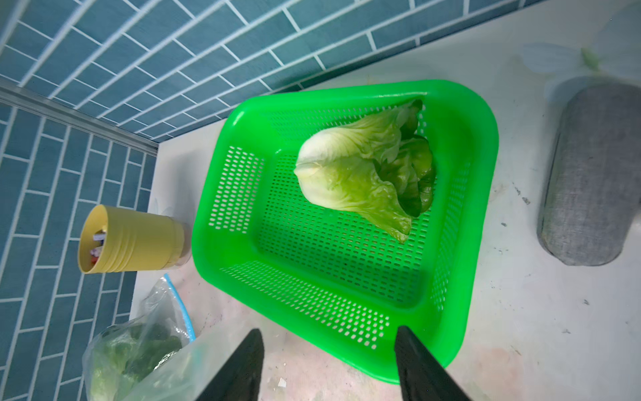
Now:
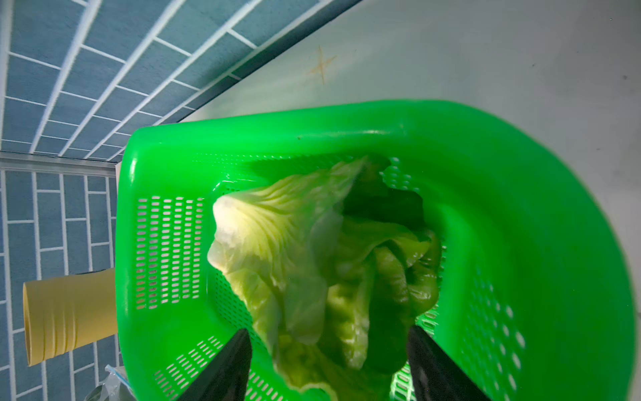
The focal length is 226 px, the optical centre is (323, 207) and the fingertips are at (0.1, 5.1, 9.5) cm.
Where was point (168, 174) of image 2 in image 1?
[252, 133]
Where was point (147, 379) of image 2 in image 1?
[215, 271]
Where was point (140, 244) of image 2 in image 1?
[223, 177]
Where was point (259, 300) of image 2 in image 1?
[354, 164]
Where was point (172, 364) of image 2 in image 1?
[231, 266]
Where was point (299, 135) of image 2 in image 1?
[371, 96]
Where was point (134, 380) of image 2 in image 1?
[205, 272]
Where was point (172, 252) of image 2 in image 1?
[238, 191]
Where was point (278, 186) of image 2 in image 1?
[361, 121]
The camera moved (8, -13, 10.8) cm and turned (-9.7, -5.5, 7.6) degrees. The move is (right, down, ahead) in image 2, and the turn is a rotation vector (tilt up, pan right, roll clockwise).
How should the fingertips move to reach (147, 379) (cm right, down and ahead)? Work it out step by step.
Match in image 1: (215, 271)
Lens distortion: small
Without the rotation = (215, 271) rotated by (9.7, 5.5, -7.6) degrees = (250, 241)
Disparity in y = 241 − 379 = -138 px
Pixels from centre = 241 − 207 = 34 px
Depth = (focal length × move down − pixels from centre × move ahead) ÷ disparity = (226 × (-13) − 34 × 10.8) ÷ (-138) = (-2938 − 367.2) ÷ (-138) = -3305.2 ÷ (-138) = 24.0 cm
Right of the camera ≈ -18.8 cm
Down from the camera ≈ 17.0 cm
Offset = (right, down, depth) − fingertips = (-18.8, 17.0, 24.0) − (0.1, 5.1, 9.5) = (-18.9, 11.9, 14.5) cm
Would closing now pinch that exact spot? no
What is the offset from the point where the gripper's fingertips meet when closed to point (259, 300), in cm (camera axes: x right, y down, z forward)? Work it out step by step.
Match in image 1: (354, 164)
Lens distortion: small
Without the rotation = (354, 164) rotated by (9.7, 5.5, -7.6) degrees = (370, 116)
Disparity in y = 116 − 300 = -184 px
Pixels from centre = 116 − 207 = -91 px
Depth = (focal length × move down − pixels from centre × move ahead) ÷ disparity = (226 × (-13) − (-91) × 10.8) ÷ (-184) = (-2938 − (-982.8)) ÷ (-184) = -1955.2 ÷ (-184) = 10.6 cm
Right of the camera ≈ -3.0 cm
Down from the camera ≈ 4.1 cm
Offset = (right, down, depth) − fingertips = (-3.0, 4.1, 10.6) − (0.1, 5.1, 9.5) = (-3.1, -1.0, 1.1) cm
Would closing now pinch that exact spot? maybe
